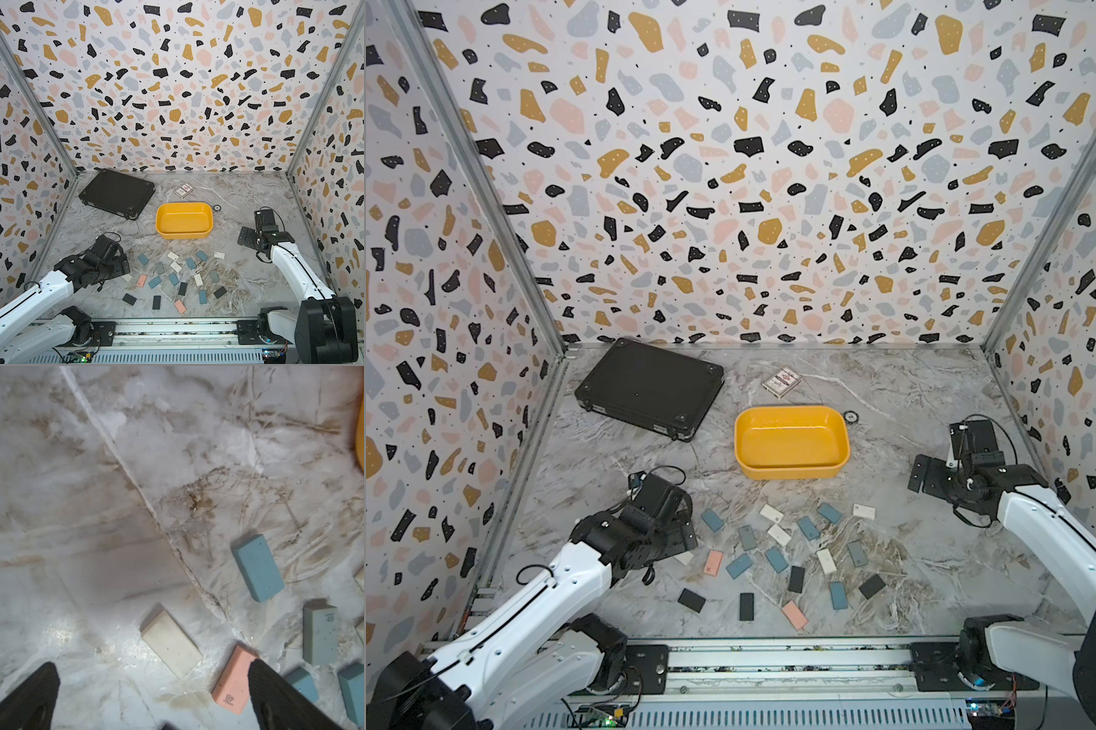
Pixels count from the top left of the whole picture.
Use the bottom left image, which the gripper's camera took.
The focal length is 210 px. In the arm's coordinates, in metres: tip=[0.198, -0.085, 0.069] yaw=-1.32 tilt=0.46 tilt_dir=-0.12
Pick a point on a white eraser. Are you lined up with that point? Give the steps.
White eraser: pixel (171, 639)
Going straight down, the gripper lands at: (139, 621)
Gap right in the image ≈ 0.025 m
Gap up in the image ≈ -0.015 m
Image right, in the arm's axes = (cos(yaw), sin(yaw)) = (cos(-1.32), sin(-1.32)) = (0.248, -0.969)
Image up, in the arm's axes = (-sin(yaw), cos(yaw)) = (0.969, 0.248)
Move = gap right * image right + gap up * image up = 0.025 * (0.248, -0.969) + (-0.015) * (0.969, 0.248) = (-0.008, -0.028) m
New position = tip + move = (0.198, -0.085) + (-0.008, -0.028) = (0.190, -0.113) m
Distance to move = sqrt((-0.008)^2 + (-0.028)^2) = 0.029 m
Lined up (within 0.02 m)? 0.029 >= 0.02, so no
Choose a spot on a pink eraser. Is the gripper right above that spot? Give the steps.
Pink eraser: pixel (231, 681)
Going straight down, the gripper lands at: (139, 621)
Gap right in the image ≈ 0.070 m
Gap up in the image ≈ -0.044 m
Image right, in the arm's axes = (cos(yaw), sin(yaw)) = (cos(-1.32), sin(-1.32)) = (0.248, -0.969)
Image up, in the arm's axes = (-sin(yaw), cos(yaw)) = (0.969, 0.248)
Move = gap right * image right + gap up * image up = 0.070 * (0.248, -0.969) + (-0.044) * (0.969, 0.248) = (-0.025, -0.079) m
New position = tip + move = (0.198, -0.085) + (-0.025, -0.079) = (0.173, -0.164) m
Distance to move = sqrt((-0.025)^2 + (-0.079)^2) = 0.083 m
Lined up (within 0.02 m)? 0.083 >= 0.02, so no
